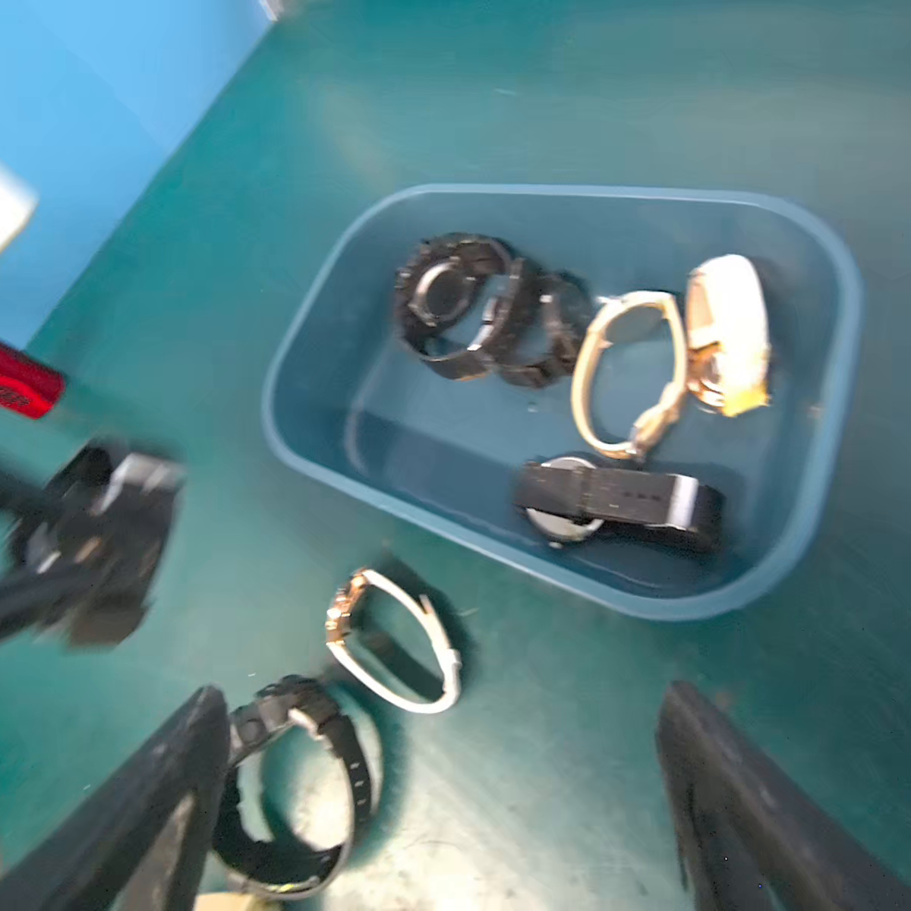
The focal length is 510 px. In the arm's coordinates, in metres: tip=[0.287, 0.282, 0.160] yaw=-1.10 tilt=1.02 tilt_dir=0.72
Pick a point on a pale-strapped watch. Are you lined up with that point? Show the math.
Pale-strapped watch: pixel (367, 580)
Where the gripper would land if lowered straight down: (559, 740)
Offset right in the picture ≈ -0.087 m
Offset up in the picture ≈ 0.065 m
Picture right, in the arm's axes = (cos(yaw), sin(yaw)) = (cos(-1.10), sin(-1.10)) = (0.454, -0.891)
Picture up, in the arm's axes = (-sin(yaw), cos(yaw)) = (0.891, 0.454)
Move = offset right × picture right + offset up × picture up = -0.087 × (0.454, -0.891) + 0.065 × (0.891, 0.454) = (0.018, 0.107) m
Goal = tip + move = (0.287, 0.282) + (0.018, 0.107) = (0.305, 0.389) m
Distance to move = √(0.018² + 0.107²) = 0.109 m
Lined up (within 0.02 m)? 0.109 ≥ 0.02, so no
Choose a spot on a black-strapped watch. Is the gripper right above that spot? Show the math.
Black-strapped watch: pixel (559, 295)
Where the gripper would land if lowered straight down: (559, 740)
Offset right in the picture ≈ 0.028 m
Offset up in the picture ≈ 0.180 m
Picture right, in the arm's axes = (cos(yaw), sin(yaw)) = (cos(-1.10), sin(-1.10)) = (0.454, -0.891)
Picture up, in the arm's axes = (-sin(yaw), cos(yaw)) = (0.891, 0.454)
Move = offset right × picture right + offset up × picture up = 0.028 × (0.454, -0.891) + 0.180 × (0.891, 0.454) = (0.173, 0.057) m
Goal = tip + move = (0.287, 0.282) + (0.173, 0.057) = (0.460, 0.339) m
Distance to move = √(0.173² + 0.057²) = 0.182 m
Lined up (within 0.02 m)? 0.182 ≥ 0.02, so no
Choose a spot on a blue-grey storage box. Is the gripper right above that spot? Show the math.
Blue-grey storage box: pixel (423, 444)
Where the gripper would land if lowered straight down: (559, 740)
Offset right in the picture ≈ -0.061 m
Offset up in the picture ≈ 0.139 m
Picture right, in the arm's axes = (cos(yaw), sin(yaw)) = (cos(-1.10), sin(-1.10)) = (0.454, -0.891)
Picture up, in the arm's axes = (-sin(yaw), cos(yaw)) = (0.891, 0.454)
Move = offset right × picture right + offset up × picture up = -0.061 × (0.454, -0.891) + 0.139 × (0.891, 0.454) = (0.096, 0.117) m
Goal = tip + move = (0.287, 0.282) + (0.096, 0.117) = (0.383, 0.399) m
Distance to move = √(0.096² + 0.117²) = 0.151 m
Lined up (within 0.02 m)? 0.151 ≥ 0.02, so no
